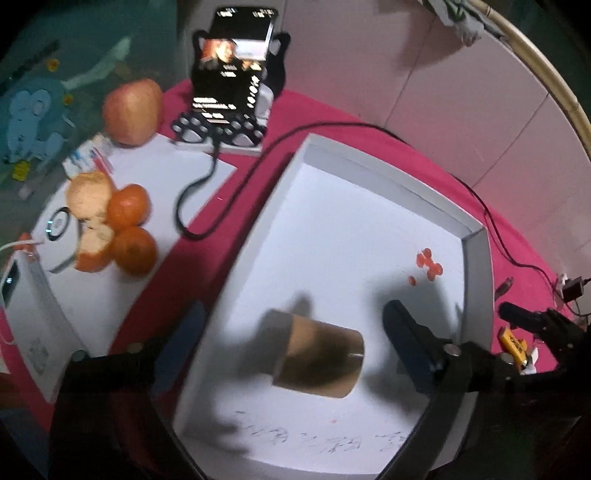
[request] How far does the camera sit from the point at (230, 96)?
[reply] 0.197 meters
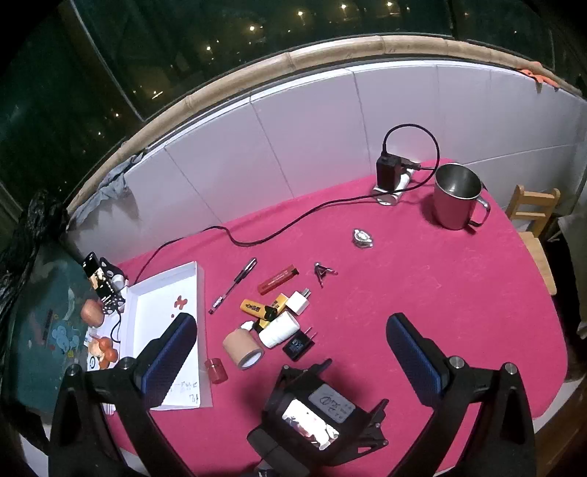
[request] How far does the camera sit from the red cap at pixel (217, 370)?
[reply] 0.338 meters
